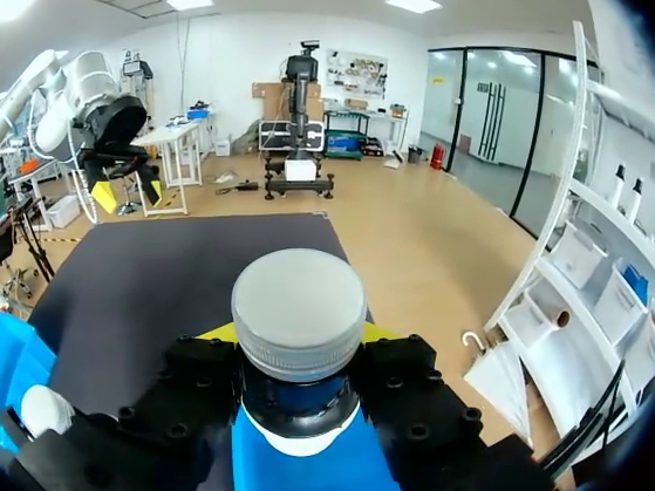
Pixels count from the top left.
> Need to know if the surface at (384, 124) is further from the camera than the surface at (373, 169). Answer in JSON.
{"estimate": true}
> Calculate the distance from the surface at (279, 91) to the surface at (373, 169). I need it in feet. Answer in JSON.
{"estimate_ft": 5.9}
> What depth does the camera see the surface at (326, 231) at, in feet? Answer in JSON.
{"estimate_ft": 1.9}
> Given 6 feet, is the surface at (279, 91) nearer the camera than that? Answer in JSON.
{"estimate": false}
> Check: the surface at (192, 89) nearer than 7 feet to camera? Answer in JSON.
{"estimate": false}
> Which is closer: the surface at (328, 168), the surface at (99, 206)? Answer in JSON.
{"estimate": "surface at (99, 206)"}
